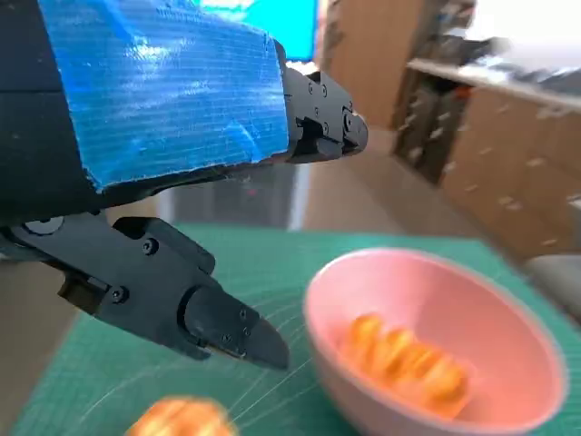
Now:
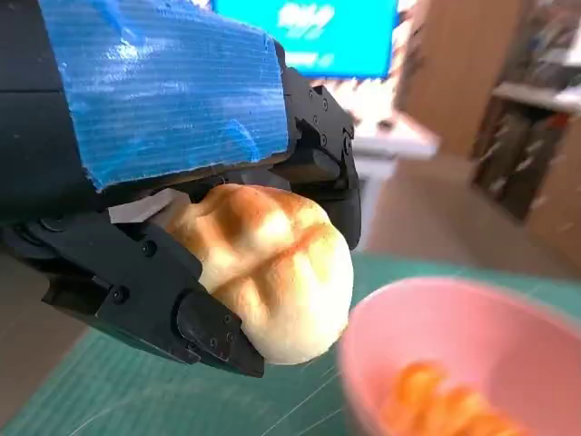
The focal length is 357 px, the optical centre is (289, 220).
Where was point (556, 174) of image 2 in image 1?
[462, 141]
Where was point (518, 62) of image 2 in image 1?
[427, 37]
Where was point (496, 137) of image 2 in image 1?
[411, 108]
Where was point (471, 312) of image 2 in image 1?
[401, 271]
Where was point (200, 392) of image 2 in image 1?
[187, 367]
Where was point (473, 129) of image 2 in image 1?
[391, 101]
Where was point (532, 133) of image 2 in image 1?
[441, 104]
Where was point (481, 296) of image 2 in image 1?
[407, 259]
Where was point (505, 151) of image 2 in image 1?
[420, 121]
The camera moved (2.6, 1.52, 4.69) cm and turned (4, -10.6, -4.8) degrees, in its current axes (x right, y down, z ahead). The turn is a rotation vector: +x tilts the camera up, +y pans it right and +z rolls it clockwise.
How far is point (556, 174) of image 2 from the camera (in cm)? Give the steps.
In image 1: (462, 141)
Lens distortion: small
With the camera's turn undone = (462, 141) rotated by (-4, 10.6, 4.8) degrees = (556, 178)
Shift in y = 178 - 174 = 4 px, too small to triangulate
Depth by eye ~ 195.1 cm
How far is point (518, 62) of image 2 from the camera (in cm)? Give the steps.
In image 1: (427, 37)
Lens distortion: small
With the camera's turn undone = (427, 37) rotated by (-4, 10.6, 4.8) degrees = (519, 67)
Shift in y = 67 - 62 = 5 px, too small to triangulate
Depth by eye ~ 274.9 cm
